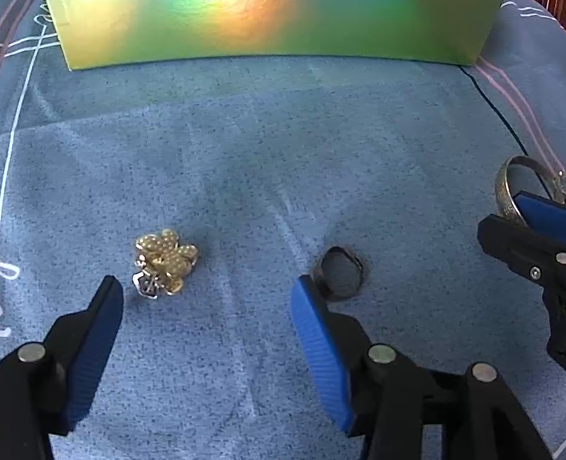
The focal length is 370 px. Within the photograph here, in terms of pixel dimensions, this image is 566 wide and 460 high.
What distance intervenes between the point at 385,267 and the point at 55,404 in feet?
0.40

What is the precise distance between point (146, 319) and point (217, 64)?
142mm

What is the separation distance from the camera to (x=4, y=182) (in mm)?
134

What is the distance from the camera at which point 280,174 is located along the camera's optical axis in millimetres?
158

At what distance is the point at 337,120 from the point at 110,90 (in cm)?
12.1

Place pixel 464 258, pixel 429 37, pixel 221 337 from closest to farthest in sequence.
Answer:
pixel 221 337 → pixel 464 258 → pixel 429 37

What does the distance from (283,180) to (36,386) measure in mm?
123

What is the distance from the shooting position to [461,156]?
18.0 centimetres

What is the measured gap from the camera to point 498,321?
0.454ft

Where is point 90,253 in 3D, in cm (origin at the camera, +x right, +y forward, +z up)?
(-7.3, 12.8, -1.0)

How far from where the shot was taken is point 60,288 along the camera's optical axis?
119 mm

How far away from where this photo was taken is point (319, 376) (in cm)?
8.8

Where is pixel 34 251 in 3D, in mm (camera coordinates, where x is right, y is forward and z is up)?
(-97, 122, -11)

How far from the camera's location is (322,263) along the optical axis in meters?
0.14

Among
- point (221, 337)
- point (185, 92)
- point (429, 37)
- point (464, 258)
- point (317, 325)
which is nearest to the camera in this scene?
point (317, 325)

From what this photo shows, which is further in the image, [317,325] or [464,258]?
[464,258]

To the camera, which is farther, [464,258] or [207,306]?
[464,258]

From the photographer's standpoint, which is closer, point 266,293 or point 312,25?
point 266,293

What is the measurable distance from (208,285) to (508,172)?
0.17m

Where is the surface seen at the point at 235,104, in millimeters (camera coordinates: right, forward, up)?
(-22, 173, 62)

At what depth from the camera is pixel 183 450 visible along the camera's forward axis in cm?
10.2

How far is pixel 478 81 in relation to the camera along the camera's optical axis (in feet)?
0.71
